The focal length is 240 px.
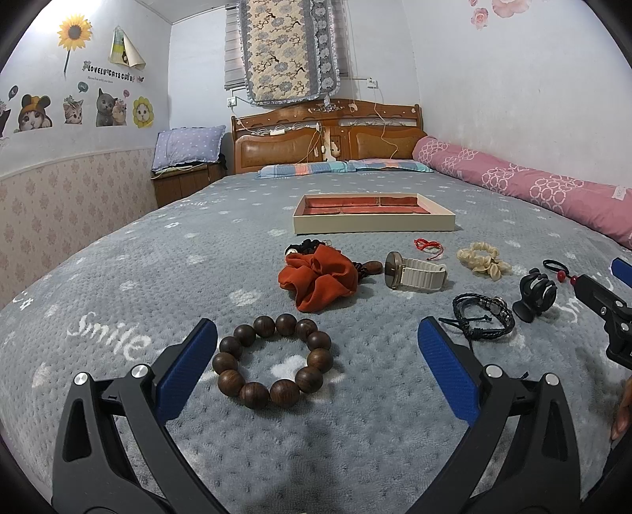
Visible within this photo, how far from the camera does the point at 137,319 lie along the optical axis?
0.213 m

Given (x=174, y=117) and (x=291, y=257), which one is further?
(x=174, y=117)

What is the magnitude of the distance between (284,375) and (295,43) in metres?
2.525

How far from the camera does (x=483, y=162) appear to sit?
3.579ft

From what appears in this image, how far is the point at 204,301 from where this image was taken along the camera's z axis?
260 millimetres

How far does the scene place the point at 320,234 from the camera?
1.529ft

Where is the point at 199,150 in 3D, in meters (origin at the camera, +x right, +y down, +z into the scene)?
(-0.974, -0.853, 1.757)

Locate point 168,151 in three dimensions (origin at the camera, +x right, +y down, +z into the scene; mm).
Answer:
(-1297, -884, 1741)

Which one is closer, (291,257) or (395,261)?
(395,261)

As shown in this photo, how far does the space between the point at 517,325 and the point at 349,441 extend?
0.196 m

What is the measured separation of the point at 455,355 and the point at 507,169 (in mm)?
1321

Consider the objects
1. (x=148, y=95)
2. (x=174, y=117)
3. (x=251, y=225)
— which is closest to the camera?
(x=251, y=225)

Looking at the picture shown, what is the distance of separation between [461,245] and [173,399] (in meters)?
0.446

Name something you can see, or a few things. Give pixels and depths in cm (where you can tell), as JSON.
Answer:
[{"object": "red cord", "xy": [426, 244]}, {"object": "shallow beige tray", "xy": [373, 223], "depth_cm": 44.9}, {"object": "cream scrunchie", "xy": [484, 261], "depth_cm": 27.5}, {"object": "cream strap", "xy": [415, 272], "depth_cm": 25.4}, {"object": "grey blanket", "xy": [118, 277], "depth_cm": 31.1}, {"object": "wooden bead bracelet", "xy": [272, 366]}]

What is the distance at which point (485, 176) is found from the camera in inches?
39.09

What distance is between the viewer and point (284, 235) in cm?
47.0

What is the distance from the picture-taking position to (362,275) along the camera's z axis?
0.303m

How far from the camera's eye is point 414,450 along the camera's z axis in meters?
0.098
